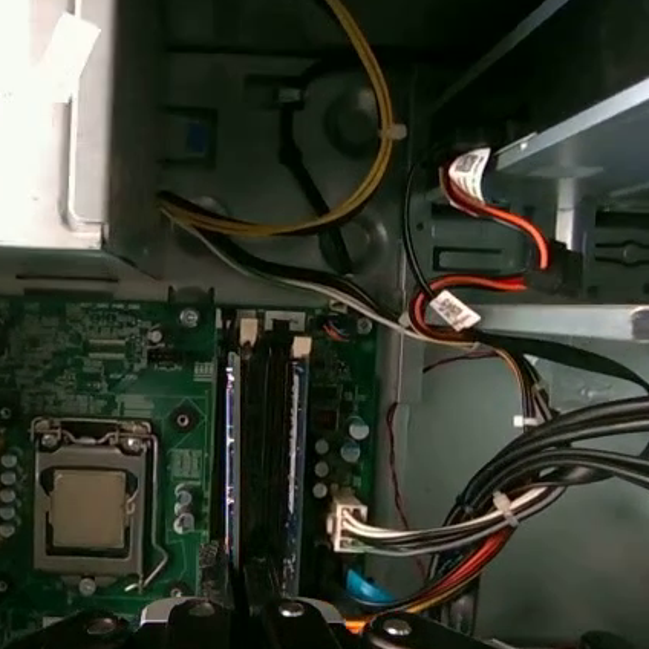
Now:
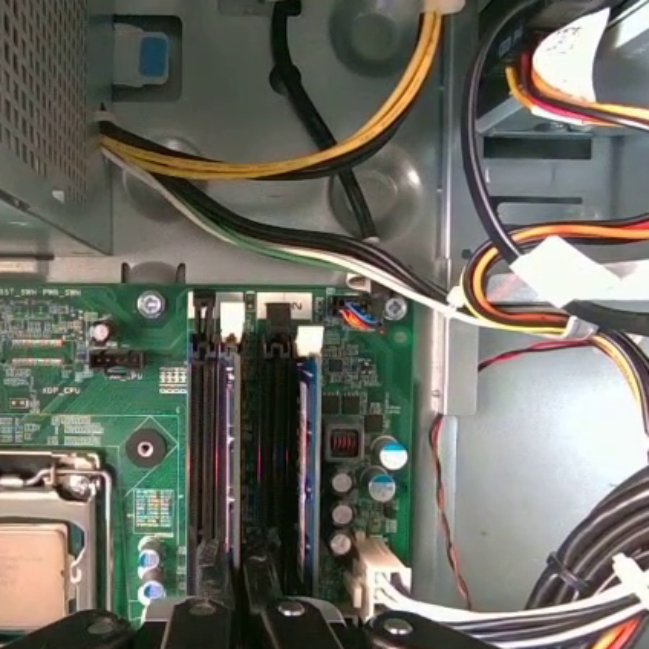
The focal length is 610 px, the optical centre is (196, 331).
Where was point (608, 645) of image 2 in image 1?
[486, 548]
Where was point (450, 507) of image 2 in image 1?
[399, 468]
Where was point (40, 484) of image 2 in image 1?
[107, 443]
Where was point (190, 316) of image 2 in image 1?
[218, 326]
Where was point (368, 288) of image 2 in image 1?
[344, 310]
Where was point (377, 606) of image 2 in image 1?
[343, 532]
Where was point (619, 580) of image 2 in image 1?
[496, 508]
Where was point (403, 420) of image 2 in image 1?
[367, 405]
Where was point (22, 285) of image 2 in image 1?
[97, 300]
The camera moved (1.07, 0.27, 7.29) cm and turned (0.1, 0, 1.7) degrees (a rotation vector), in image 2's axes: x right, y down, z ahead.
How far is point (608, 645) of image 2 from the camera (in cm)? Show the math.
In image 1: (486, 548)
Lens distortion: small
With the camera's turn undone = (486, 548) rotated by (-0.1, 0, -1.7) degrees = (493, 540)
Disparity in x = 493 - 608 = -115 px
Pixels from centre = 493 - 196 = 297 px
Depth = (focal length · move right - pixels from centre · move ahead) / disparity = (610 · 1.07 - 297 · 7.29) / (-115) = (652.7 - 2165.13) / (-115) = -1512.43 / (-115) = 13.2 cm
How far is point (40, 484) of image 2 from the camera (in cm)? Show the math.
In image 1: (107, 443)
Lens distortion: small
With the camera's turn undone = (107, 443) rotated by (-0.1, 0, -1.7) degrees = (110, 447)
Disparity in x = 110 - 40 = 70 px
Pixels from centre = 110 - 196 = -86 px
Depth = (focal length · move right - pixels from centre · move ahead) / disparity = (610 · 1.07 - (-86) · 7.29) / 70 = (652.7 - (-626.94)) / 70 = 1279.64 / 70 = 18.3 cm
